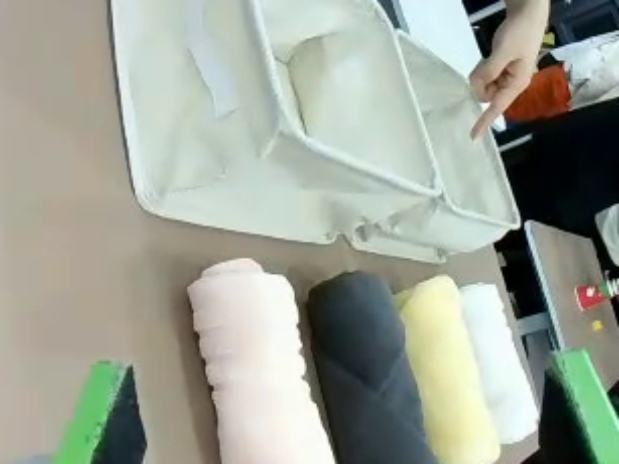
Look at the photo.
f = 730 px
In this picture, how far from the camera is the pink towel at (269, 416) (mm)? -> about 470 millimeters
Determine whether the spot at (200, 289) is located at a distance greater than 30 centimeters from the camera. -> yes
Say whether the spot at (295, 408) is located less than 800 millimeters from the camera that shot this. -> yes
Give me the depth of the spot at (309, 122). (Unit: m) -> about 0.748 meters
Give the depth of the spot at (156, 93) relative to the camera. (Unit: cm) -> about 52.5 centimeters
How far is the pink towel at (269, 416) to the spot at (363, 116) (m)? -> about 0.357 meters
